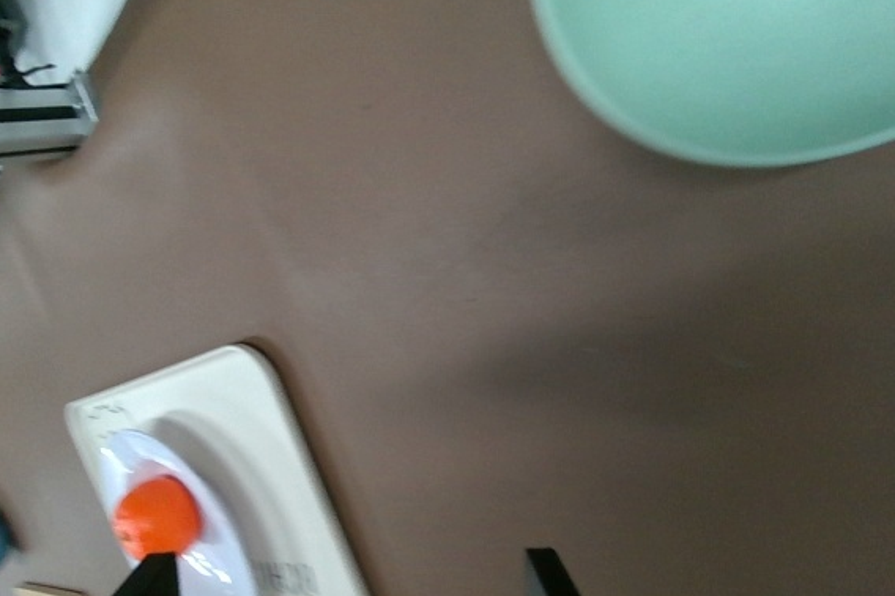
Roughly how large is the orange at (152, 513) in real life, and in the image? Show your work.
Physical size ≈ 6.5 cm
Edges: (137, 488), (176, 552)
Apparent size = √((176 - 137)² + (552 - 488)²) = 75 px
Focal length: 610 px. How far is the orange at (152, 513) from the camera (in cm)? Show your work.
Depth = focal length × physical size / apparent size = 610 × 6.5 / 75 = 52.9 cm
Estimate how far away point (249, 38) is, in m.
0.34
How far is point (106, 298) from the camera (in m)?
0.55
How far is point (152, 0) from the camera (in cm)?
38.0
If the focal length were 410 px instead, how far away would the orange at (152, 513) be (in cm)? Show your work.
Depth = focal length × physical size / apparent size = 410 × 6.5 / 75 = 35.5 cm
